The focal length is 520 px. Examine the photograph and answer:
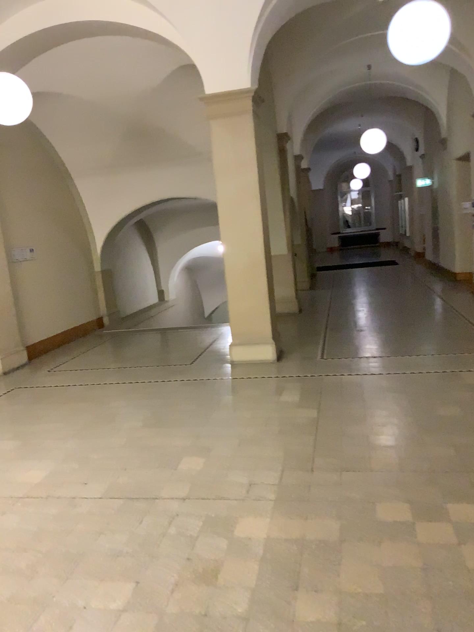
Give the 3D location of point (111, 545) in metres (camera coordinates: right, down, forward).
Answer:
(-0.70, 1.33, 2.94)

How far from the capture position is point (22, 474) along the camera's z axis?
3986 mm

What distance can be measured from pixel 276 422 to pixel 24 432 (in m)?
2.34

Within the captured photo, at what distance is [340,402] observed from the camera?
189 inches

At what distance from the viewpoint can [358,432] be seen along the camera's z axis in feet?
13.6

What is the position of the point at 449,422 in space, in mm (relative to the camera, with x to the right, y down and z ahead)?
(1707, 905, 4184)

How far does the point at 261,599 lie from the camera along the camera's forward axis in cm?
241

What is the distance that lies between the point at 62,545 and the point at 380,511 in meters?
1.84

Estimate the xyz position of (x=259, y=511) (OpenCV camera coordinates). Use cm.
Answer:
(14, 122, 315)

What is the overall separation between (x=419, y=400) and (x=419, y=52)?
2.96m

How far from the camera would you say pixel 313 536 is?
9.36ft

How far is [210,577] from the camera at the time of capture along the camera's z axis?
2.60m

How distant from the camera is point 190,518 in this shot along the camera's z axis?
3.14 meters

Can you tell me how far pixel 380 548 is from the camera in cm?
269

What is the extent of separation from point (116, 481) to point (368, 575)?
6.24 ft

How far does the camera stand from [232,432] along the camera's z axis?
4.42 m
